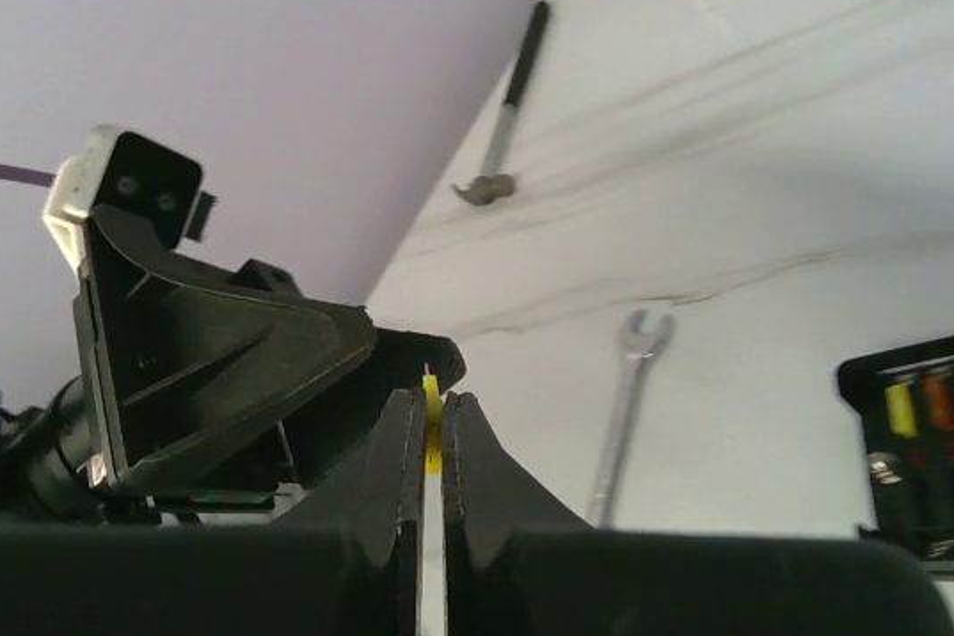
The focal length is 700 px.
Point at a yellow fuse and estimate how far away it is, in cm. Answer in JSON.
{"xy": [898, 397], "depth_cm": 27.3}
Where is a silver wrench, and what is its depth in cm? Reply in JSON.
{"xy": [638, 343], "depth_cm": 43.0}
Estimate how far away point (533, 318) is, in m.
0.528
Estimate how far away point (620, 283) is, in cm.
47.2
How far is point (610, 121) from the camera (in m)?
0.565
